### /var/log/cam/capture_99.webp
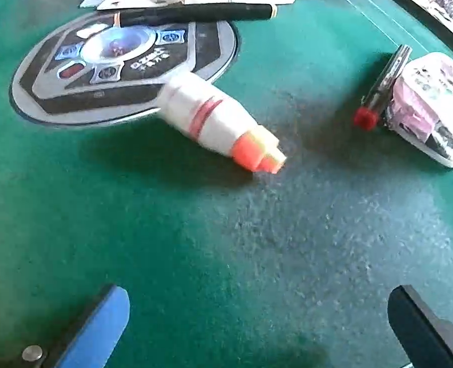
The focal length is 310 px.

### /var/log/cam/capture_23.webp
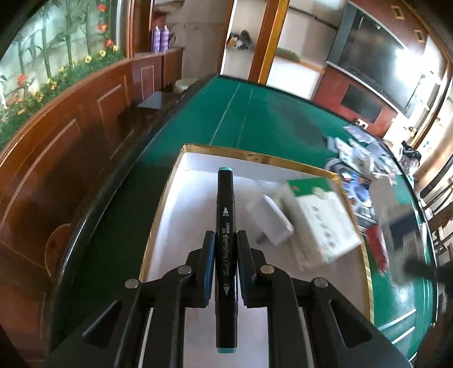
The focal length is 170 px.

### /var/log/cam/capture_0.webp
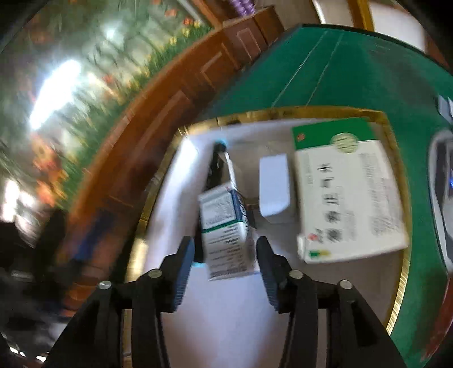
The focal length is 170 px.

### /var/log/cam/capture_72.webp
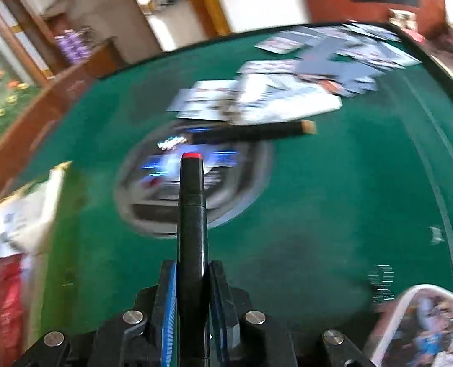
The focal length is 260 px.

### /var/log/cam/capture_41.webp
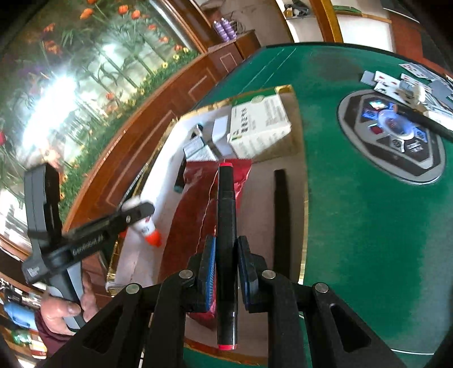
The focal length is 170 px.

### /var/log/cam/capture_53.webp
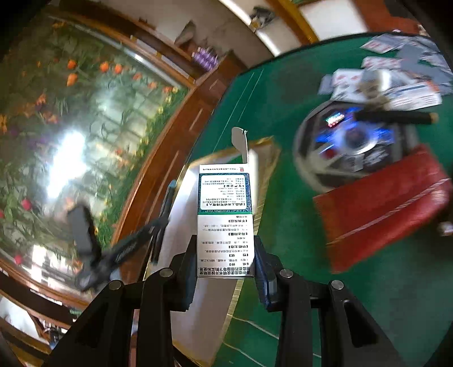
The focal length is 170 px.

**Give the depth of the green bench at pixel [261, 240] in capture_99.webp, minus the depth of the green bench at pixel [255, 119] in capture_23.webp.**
-22.4 centimeters.

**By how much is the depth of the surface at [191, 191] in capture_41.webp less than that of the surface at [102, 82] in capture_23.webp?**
45.7 centimeters.

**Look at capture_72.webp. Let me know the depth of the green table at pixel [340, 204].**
20.6 centimeters.

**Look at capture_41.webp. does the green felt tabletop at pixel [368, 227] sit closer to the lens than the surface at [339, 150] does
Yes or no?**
Yes.

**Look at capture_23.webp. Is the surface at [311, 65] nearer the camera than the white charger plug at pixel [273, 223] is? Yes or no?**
No.

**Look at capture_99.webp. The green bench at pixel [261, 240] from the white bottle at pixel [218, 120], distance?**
6.1 centimeters.

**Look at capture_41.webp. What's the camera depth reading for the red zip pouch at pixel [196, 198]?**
17.5 centimeters.

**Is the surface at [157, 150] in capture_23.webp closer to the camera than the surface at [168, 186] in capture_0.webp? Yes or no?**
No.

